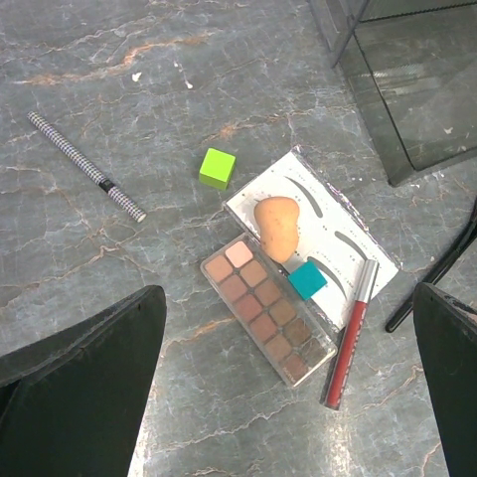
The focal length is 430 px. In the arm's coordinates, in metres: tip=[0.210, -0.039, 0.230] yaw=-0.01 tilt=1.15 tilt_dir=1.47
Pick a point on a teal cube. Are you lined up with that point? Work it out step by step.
Teal cube: at (306, 279)
Spot straight below the gripper: (238, 328)
Gap right in the image ≈ 0.054 m
Gap up in the image ≈ 0.039 m
Image right, in the arm's axes = (cos(yaw), sin(yaw)) = (cos(-0.01), sin(-0.01)) = (1.000, -0.010)
Image up, in the arm's axes = (-sin(yaw), cos(yaw)) = (0.010, 1.000)
Move = gap right × image right + gap up × image up = 0.054 × (1.000, -0.010) + 0.039 × (0.010, 1.000) = (0.054, 0.038) m
Target = tip + move = (0.210, -0.039) + (0.054, 0.038) = (0.264, -0.001) m
Distance to move = √(0.054² + 0.038²) = 0.066 m
Lined up (within 0.02 m)? 0.066 ≥ 0.02, so no
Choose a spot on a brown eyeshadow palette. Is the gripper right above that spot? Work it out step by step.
Brown eyeshadow palette: at (267, 323)
Spot straight below the gripper: (238, 328)
Gap right in the image ≈ 0.024 m
Gap up in the image ≈ 0.003 m
Image right, in the arm's axes = (cos(yaw), sin(yaw)) = (cos(-0.01), sin(-0.01)) = (1.000, -0.010)
Image up, in the arm's axes = (-sin(yaw), cos(yaw)) = (0.010, 1.000)
Move = gap right × image right + gap up × image up = 0.024 × (1.000, -0.010) + 0.003 × (0.010, 1.000) = (0.024, 0.003) m
Target = tip + move = (0.210, -0.039) + (0.024, 0.003) = (0.234, -0.036) m
Distance to move = √(0.024² + 0.003²) = 0.024 m
Lined up (within 0.02 m)? 0.024 ≥ 0.02, so no
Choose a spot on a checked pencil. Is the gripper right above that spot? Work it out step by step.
Checked pencil: at (85, 166)
Spot straight below the gripper: (238, 328)
Gap right in the image ≈ -0.133 m
Gap up in the image ≈ 0.133 m
Image right, in the arm's axes = (cos(yaw), sin(yaw)) = (cos(-0.01), sin(-0.01)) = (1.000, -0.010)
Image up, in the arm's axes = (-sin(yaw), cos(yaw)) = (0.010, 1.000)
Move = gap right × image right + gap up × image up = -0.133 × (1.000, -0.010) + 0.133 × (0.010, 1.000) = (-0.132, 0.134) m
Target = tip + move = (0.210, -0.039) + (-0.132, 0.134) = (0.078, 0.095) m
Distance to move = √((-0.132)² + 0.134²) = 0.188 m
Lined up (within 0.02 m)? 0.188 ≥ 0.02, so no
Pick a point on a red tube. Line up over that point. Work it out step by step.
Red tube: at (350, 332)
Spot straight below the gripper: (238, 328)
Gap right in the image ≈ 0.095 m
Gap up in the image ≈ -0.004 m
Image right, in the arm's axes = (cos(yaw), sin(yaw)) = (cos(-0.01), sin(-0.01)) = (1.000, -0.010)
Image up, in the arm's axes = (-sin(yaw), cos(yaw)) = (0.010, 1.000)
Move = gap right × image right + gap up × image up = 0.095 × (1.000, -0.010) + (-0.004) × (0.010, 1.000) = (0.095, -0.005) m
Target = tip + move = (0.210, -0.039) + (0.095, -0.005) = (0.305, -0.044) m
Distance to move = √(0.095² + (-0.005)²) = 0.095 m
Lined up before moving (within 0.02 m)? 0.095 ≥ 0.02, so no
